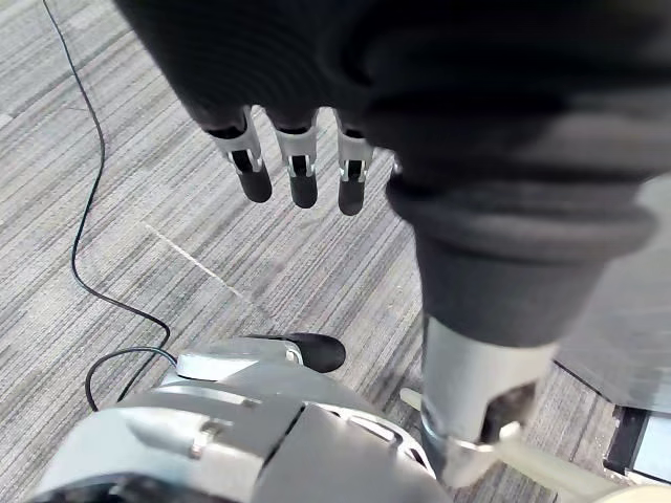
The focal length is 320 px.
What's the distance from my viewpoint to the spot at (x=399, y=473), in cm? 12.7cm
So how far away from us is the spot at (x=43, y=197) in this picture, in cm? 56.7cm
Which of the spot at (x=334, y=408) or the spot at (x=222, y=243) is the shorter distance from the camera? The spot at (x=334, y=408)
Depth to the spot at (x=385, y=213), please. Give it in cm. 66.8cm
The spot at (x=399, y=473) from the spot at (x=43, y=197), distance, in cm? 73.8cm
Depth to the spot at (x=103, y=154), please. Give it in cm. 60.3cm
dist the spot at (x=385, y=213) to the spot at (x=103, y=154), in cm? 55.6cm
